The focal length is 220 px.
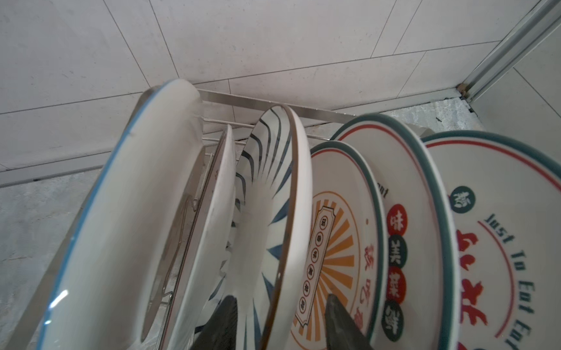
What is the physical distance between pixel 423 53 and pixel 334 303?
0.407 meters

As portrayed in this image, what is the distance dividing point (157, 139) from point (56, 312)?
2.49 inches

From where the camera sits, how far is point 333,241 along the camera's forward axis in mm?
159

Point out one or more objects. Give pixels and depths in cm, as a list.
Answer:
- red-character plates [410,216]: 11.2 cm
- blue-striped plate [272,175]: 13.0 cm
- sunburst plate [338,243]: 15.3 cm

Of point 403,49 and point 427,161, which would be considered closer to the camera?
point 427,161

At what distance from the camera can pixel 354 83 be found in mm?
368

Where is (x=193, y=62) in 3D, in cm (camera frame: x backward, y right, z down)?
(-26.4, -10.6, -12.6)

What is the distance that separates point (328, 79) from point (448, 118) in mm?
227

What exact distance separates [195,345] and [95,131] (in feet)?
1.145

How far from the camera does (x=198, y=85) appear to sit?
0.951ft

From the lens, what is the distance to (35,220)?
26.4 cm

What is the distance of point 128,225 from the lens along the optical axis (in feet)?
0.260

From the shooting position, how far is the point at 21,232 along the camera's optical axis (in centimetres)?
25.7

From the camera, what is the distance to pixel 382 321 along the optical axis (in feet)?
0.347

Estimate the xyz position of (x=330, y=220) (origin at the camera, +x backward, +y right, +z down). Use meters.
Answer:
(-0.168, 0.038, 0.034)

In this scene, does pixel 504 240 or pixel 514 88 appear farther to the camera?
pixel 514 88

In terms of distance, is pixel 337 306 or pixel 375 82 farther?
pixel 375 82

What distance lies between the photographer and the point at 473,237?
0.141 m
